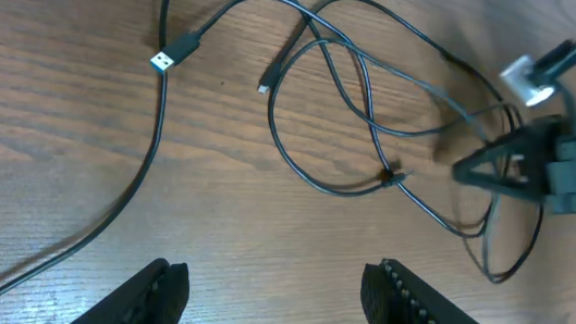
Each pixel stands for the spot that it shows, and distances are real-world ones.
Kindly provide the distance between the spot at 257,246 and the spot at 458,167. about 9 inches
The spot at 444,139 is how far from the camera? about 16 inches
is the spot at 257,246 closer than 8 inches to the camera
(yes/no) no
I'm checking: the spot at 33,149 further than 14 inches from the camera? (yes/no) no
